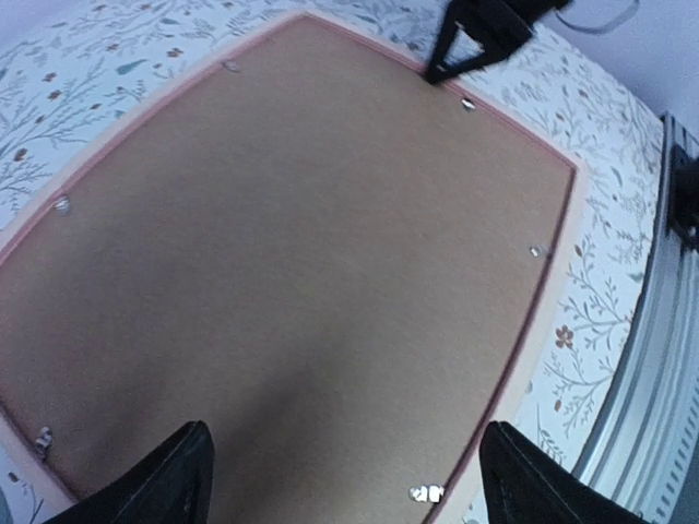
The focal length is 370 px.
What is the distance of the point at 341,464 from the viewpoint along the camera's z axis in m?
0.17

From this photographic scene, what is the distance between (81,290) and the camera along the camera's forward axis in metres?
0.18

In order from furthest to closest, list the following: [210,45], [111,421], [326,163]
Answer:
[210,45], [326,163], [111,421]

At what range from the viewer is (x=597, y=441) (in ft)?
0.65

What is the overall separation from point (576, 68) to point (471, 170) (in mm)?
339

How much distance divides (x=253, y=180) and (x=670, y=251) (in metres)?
0.41

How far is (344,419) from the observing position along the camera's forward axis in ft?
0.59

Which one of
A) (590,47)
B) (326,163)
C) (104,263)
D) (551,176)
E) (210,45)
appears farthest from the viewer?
(590,47)

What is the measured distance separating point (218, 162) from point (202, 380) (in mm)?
139

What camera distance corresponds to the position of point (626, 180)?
1.051 ft

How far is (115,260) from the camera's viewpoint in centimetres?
19.4

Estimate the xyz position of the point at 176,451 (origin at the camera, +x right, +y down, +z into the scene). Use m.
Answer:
(-0.040, 0.046, 0.074)

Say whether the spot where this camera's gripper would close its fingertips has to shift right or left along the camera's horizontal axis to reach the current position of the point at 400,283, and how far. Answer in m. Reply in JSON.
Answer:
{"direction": "right", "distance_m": 0.032}

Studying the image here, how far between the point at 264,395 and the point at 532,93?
0.39 m

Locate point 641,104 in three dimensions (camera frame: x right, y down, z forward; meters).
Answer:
(0.461, -0.238, 0.420)

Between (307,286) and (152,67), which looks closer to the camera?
(307,286)

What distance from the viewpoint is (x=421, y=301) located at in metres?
0.21

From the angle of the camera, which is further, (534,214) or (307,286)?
(534,214)

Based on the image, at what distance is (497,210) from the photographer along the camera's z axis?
0.25 metres

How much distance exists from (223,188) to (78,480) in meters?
0.20

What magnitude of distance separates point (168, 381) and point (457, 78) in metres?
0.34

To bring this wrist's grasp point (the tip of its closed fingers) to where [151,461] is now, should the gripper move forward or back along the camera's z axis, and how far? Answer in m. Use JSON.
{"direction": "back", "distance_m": 0.025}

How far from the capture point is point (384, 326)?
0.20m

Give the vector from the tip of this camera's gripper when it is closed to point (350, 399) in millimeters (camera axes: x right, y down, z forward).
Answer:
(2, 22, 90)

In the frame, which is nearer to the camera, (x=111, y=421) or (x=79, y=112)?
(x=111, y=421)

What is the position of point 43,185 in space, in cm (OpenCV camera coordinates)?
(-23.2, -5.5, 21.6)

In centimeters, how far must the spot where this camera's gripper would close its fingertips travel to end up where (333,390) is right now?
9.2
